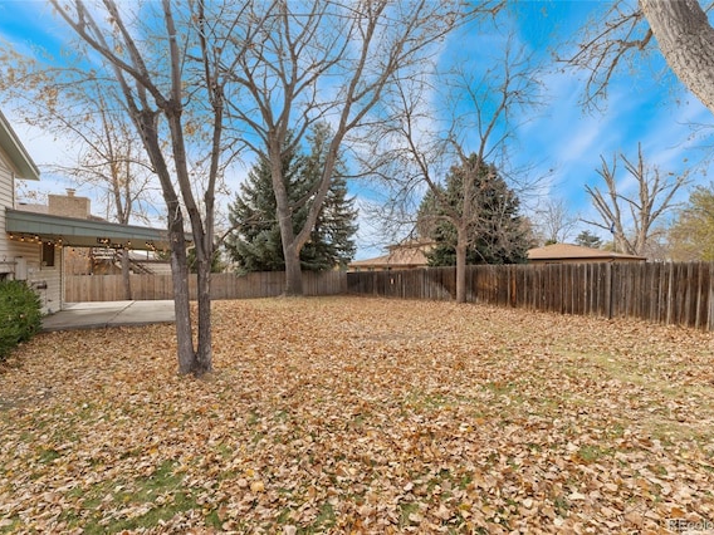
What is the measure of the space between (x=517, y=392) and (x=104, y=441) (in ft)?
13.8

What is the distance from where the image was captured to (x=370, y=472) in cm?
257

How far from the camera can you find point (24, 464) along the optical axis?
2731 millimetres

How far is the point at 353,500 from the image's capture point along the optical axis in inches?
90.1

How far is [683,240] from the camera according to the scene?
2347 centimetres

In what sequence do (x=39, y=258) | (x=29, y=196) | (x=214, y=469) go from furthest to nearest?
(x=29, y=196) → (x=39, y=258) → (x=214, y=469)

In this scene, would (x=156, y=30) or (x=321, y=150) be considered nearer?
(x=156, y=30)

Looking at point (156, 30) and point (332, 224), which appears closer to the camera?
point (156, 30)

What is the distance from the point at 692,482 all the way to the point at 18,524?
171 inches

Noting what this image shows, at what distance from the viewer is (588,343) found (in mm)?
6394

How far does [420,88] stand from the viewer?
12.0 metres

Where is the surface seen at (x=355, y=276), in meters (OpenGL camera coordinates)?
(-0.13, -0.52, -18.75)

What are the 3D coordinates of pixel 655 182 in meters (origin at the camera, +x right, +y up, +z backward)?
(16.96, 4.82, -20.34)

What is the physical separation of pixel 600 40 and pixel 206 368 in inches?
310

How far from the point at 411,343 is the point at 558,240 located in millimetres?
25897

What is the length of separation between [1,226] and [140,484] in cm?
864

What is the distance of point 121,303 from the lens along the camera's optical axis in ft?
42.8

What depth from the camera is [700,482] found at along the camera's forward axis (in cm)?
239

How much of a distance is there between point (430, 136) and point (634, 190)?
16.5m

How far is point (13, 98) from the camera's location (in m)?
5.64

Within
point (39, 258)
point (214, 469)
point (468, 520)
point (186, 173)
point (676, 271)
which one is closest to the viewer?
point (468, 520)

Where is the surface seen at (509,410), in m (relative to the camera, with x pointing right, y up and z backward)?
(1.53, -1.44, -3.56)

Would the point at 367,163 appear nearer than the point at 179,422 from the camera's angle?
No
